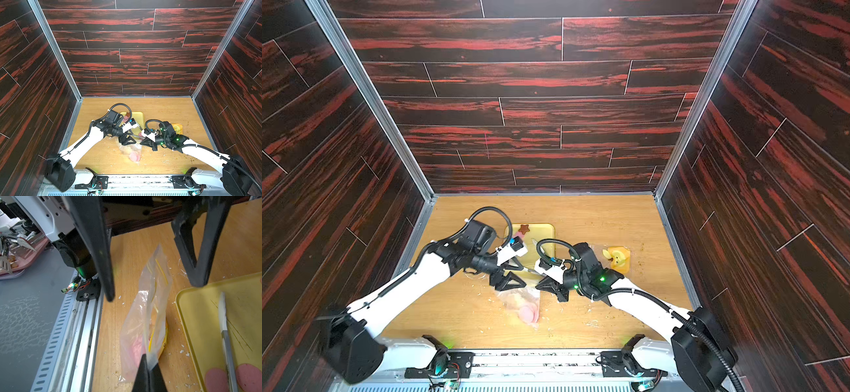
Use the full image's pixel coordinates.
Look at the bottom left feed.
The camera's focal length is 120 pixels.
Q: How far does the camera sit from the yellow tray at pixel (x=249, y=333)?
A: The depth of the yellow tray at pixel (x=249, y=333) is 201 millimetres.
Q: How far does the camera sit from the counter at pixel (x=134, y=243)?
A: The depth of the counter at pixel (x=134, y=243) is 493 millimetres.
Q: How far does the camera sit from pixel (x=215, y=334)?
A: The depth of pixel (x=215, y=334) is 220 millimetres.
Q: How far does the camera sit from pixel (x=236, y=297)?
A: The depth of pixel (x=236, y=297) is 245 millimetres.
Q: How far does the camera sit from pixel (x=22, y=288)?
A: The depth of pixel (x=22, y=288) is 513 millimetres.
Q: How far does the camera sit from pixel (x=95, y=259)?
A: The depth of pixel (x=95, y=259) is 75 millimetres.
